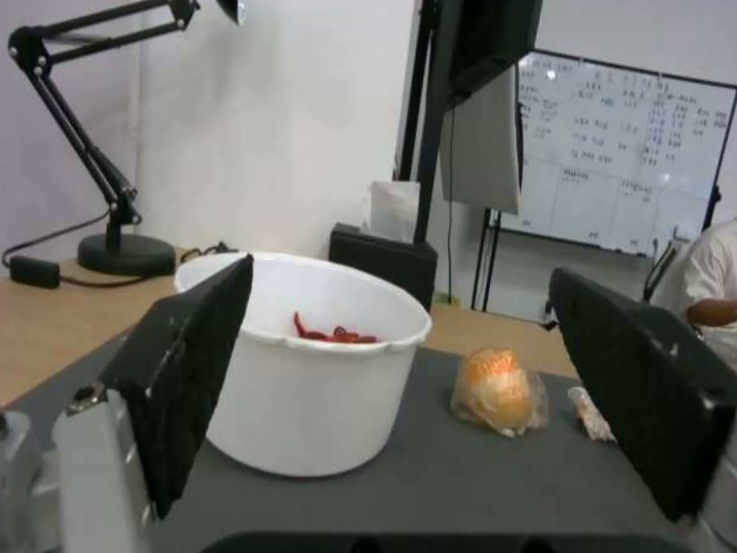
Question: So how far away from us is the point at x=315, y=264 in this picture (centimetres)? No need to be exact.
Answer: 47

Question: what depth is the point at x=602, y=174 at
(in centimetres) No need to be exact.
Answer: 284

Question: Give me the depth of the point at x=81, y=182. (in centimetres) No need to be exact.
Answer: 79

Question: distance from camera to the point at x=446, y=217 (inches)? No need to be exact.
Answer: 118

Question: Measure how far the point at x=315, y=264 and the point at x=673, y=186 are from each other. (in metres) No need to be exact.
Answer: 3.38

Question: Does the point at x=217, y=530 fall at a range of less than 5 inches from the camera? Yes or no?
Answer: No

